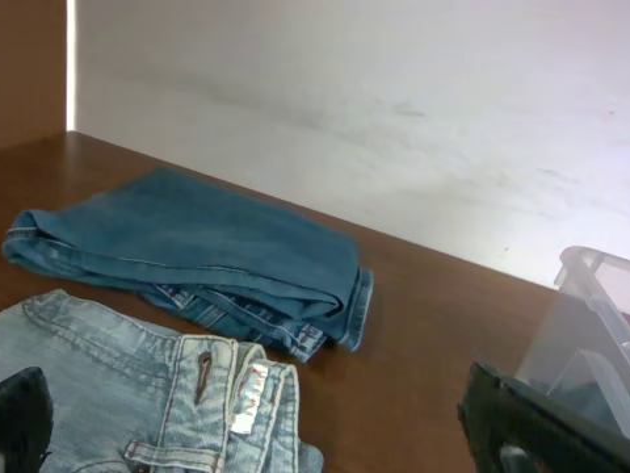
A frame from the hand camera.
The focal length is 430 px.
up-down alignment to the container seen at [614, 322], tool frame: 8.3 cm down
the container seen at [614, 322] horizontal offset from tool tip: 21.1 cm right
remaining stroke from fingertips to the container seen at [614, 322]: 13.3 cm
